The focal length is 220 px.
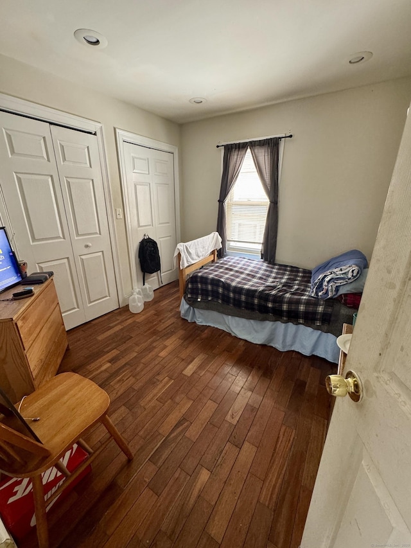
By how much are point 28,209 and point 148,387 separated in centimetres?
192

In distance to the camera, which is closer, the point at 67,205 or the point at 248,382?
the point at 248,382

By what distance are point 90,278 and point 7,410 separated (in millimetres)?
1941

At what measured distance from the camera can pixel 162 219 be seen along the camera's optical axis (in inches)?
134

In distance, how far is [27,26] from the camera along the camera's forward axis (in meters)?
1.42

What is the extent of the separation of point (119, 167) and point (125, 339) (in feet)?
6.70

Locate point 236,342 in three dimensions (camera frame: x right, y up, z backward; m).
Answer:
(0.32, -0.71, -2.25)

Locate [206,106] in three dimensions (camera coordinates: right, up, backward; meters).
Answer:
(0.01, 2.13, -2.74)

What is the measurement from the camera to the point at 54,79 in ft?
6.51

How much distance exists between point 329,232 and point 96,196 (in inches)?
111

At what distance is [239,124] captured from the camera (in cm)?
294

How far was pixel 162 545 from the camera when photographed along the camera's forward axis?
36.6 inches

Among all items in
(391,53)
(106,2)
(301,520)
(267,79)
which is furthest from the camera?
(267,79)

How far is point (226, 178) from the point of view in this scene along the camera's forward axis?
312 centimetres

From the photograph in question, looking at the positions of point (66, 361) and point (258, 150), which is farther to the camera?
point (258, 150)

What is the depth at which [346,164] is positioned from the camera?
8.01 feet

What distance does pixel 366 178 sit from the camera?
2.37 meters

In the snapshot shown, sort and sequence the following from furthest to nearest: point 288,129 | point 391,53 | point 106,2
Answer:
point 288,129, point 391,53, point 106,2

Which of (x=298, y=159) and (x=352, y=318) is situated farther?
(x=298, y=159)

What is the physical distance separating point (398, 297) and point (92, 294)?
9.26 ft

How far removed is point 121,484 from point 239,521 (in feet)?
2.01

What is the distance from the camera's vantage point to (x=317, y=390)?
1.67 m

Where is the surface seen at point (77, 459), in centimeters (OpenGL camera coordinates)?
(-68, -98, -114)
